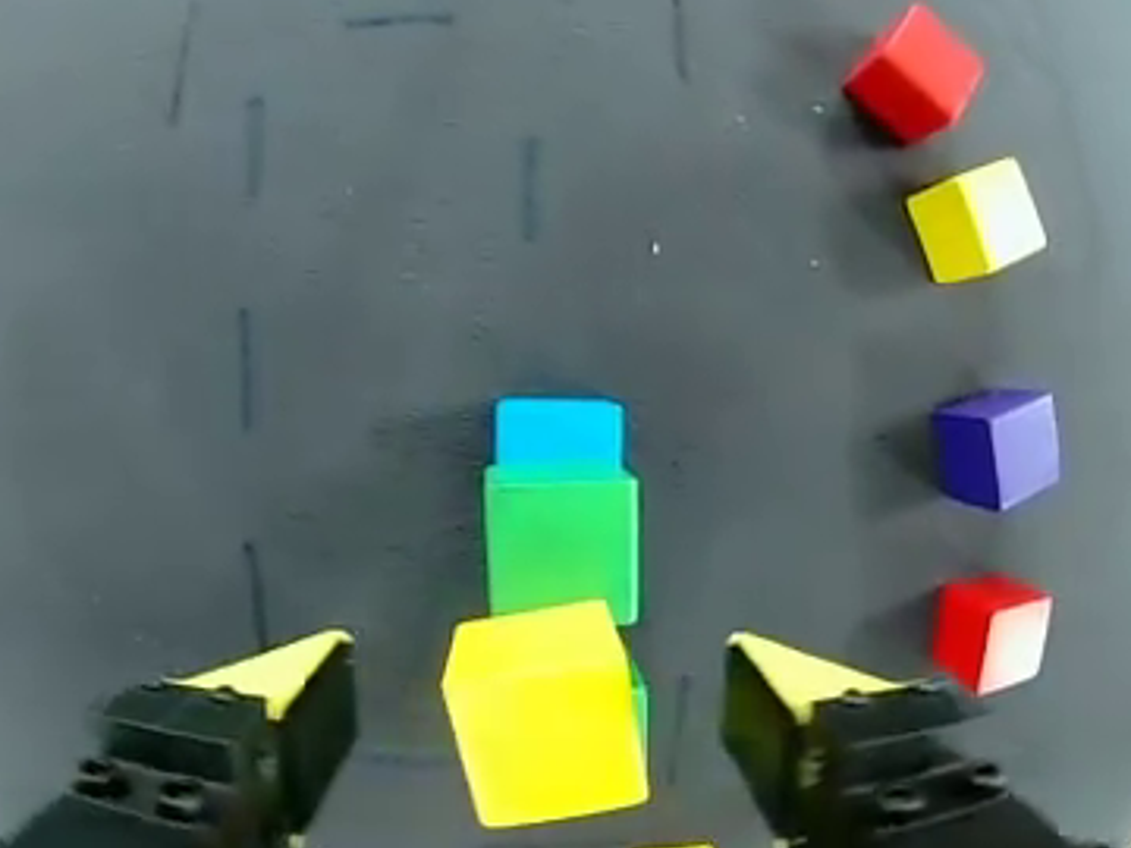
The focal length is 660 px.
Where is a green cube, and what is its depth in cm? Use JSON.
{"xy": [557, 522], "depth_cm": 12.7}
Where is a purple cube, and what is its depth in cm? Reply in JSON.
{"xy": [997, 438], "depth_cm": 15.9}
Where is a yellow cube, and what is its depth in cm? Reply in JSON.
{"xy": [978, 218], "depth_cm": 15.7}
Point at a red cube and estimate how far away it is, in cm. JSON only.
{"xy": [915, 83], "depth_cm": 15.6}
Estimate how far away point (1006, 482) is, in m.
0.159
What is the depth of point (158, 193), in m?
0.179
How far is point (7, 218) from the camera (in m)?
0.177
